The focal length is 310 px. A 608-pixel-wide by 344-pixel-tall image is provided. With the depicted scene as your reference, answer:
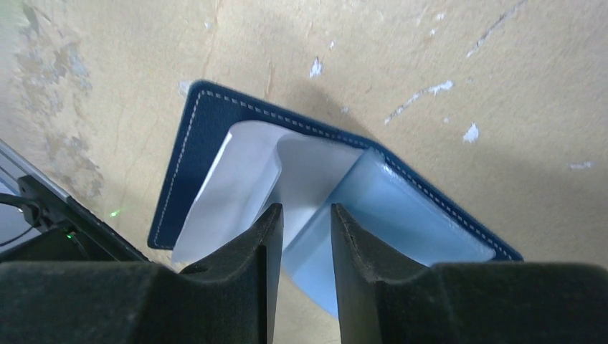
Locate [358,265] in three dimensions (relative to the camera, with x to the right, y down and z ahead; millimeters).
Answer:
(12, 22, 76)

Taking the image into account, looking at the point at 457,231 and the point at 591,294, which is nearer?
the point at 591,294

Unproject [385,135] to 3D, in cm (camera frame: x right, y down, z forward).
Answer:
(3.3, -1.9, 13.7)

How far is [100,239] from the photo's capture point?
11.76 inches

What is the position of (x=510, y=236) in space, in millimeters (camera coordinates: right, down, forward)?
(84, 25, 129)

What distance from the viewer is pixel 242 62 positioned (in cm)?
15.7

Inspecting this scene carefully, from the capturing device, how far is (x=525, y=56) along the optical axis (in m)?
0.104

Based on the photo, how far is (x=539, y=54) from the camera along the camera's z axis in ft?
0.336

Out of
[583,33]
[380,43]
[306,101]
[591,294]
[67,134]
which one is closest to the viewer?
[591,294]

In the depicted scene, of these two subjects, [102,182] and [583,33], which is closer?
[583,33]

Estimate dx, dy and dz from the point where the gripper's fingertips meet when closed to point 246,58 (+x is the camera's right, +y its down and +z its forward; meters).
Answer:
(-0.030, -0.075, 0.005)

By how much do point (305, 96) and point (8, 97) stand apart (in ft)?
1.043

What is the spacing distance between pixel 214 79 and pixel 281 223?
92 mm

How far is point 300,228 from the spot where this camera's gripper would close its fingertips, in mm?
23

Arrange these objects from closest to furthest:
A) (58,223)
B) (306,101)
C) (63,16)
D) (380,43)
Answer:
(380,43)
(306,101)
(63,16)
(58,223)

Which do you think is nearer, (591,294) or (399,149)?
(591,294)

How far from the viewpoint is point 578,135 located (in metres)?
0.106

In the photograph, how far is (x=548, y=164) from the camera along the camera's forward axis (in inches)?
4.45

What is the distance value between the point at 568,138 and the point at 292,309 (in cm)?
18.3

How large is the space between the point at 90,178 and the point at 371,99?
269mm

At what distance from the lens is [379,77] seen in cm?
12.9

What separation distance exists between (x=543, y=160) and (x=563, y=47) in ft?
0.126

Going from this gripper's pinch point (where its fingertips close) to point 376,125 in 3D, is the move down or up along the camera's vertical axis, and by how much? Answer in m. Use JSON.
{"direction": "up", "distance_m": 0.038}

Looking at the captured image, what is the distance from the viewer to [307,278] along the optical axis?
0.587 feet

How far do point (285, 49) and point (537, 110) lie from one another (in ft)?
0.341

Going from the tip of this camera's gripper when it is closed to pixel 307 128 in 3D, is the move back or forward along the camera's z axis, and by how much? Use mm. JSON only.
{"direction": "back", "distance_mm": 23}

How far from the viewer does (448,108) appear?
12.1 centimetres
